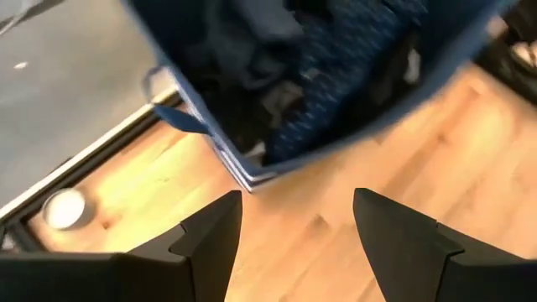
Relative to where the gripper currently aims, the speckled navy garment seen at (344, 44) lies 75 mm to the right and 67 mm up.
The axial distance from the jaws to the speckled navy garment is 242 mm.
